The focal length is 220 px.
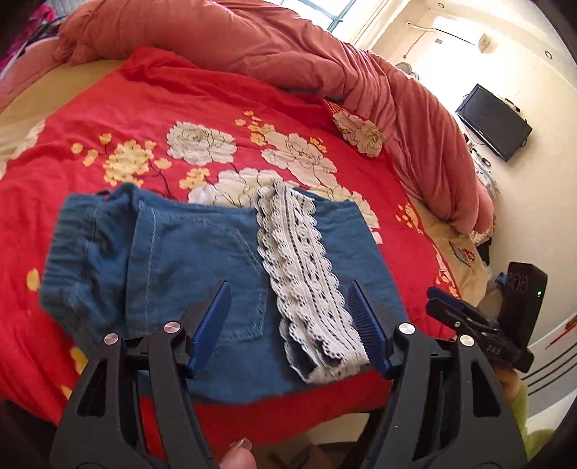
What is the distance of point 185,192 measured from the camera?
0.731ft

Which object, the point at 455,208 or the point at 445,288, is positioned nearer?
the point at 445,288

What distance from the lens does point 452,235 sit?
665 mm

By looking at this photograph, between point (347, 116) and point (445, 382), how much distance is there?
605 millimetres

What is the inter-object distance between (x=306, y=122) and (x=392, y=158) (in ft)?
0.984

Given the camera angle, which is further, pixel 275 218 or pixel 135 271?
pixel 275 218

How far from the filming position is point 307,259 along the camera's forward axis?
20.7 cm

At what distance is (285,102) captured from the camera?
48.9cm

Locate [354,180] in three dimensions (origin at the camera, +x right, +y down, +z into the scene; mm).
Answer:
(143, -110, 456)

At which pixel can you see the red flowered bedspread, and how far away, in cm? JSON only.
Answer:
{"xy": [144, 108], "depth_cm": 27.1}

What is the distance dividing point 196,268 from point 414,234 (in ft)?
1.497

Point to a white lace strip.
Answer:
(303,274)

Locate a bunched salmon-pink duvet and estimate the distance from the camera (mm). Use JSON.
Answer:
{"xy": [289, 47], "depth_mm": 476}

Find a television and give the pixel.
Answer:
(494, 121)

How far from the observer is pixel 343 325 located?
17.7 cm

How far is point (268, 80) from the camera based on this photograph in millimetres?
477

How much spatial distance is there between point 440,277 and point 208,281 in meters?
0.445

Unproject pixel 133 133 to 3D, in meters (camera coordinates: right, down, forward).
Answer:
(-0.211, -0.134, 0.228)

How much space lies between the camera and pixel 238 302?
0.161 metres

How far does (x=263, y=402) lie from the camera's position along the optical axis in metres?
0.132

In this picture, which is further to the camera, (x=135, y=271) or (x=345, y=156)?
(x=345, y=156)
